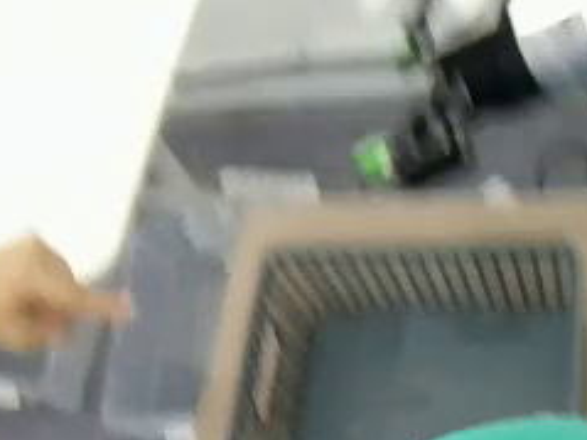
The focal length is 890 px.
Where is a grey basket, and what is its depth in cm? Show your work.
Position in the image: (386, 350)
Endpoints: (242, 377), (580, 368)
Apparent size = sqrt((580 - 242)^2 + (377 - 368)^2) = 338 px
True size: about 32.2 cm
Depth = focal length * true size / apparent size = 890 * 32.2 / 338 = 84.8 cm
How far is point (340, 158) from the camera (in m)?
2.191
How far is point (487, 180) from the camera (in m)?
2.069
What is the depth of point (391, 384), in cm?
89.0
